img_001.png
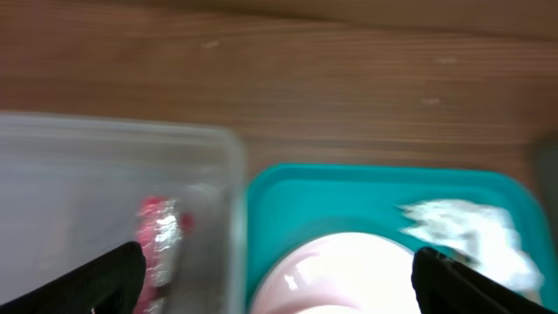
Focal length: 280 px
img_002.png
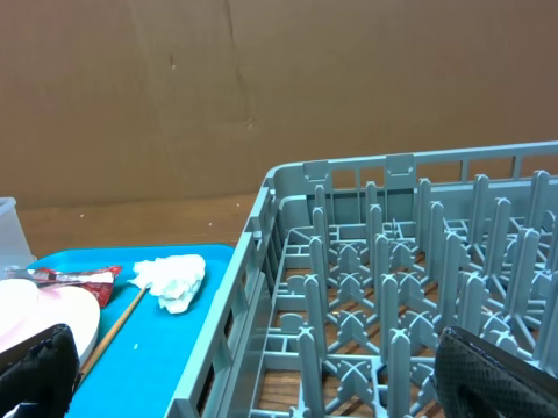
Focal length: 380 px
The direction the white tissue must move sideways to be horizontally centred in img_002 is right.
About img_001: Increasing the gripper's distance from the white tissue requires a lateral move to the left.
